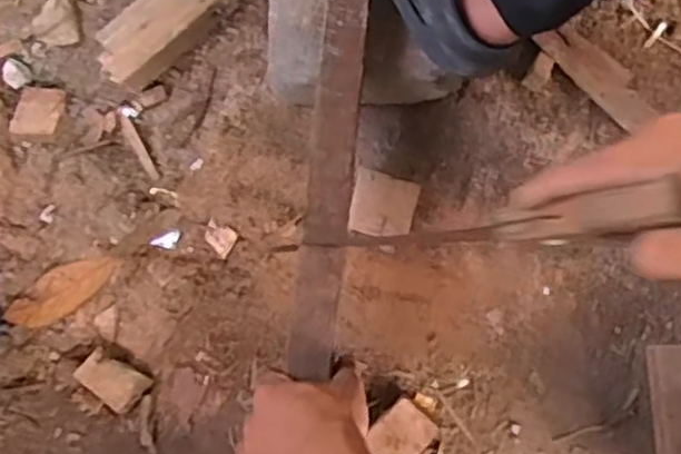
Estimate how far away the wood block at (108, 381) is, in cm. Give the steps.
Endpoints: (87, 357), (138, 401)
Physical span ≈ 5.9 cm
Span in the image = √((138 - 87)² + (401 - 357)²) = 67 px
Focal length ≈ 760 px
Distance from the camera = focal length · physical span / span in the image = 760 · 5.9 / 67 = 66.9 cm
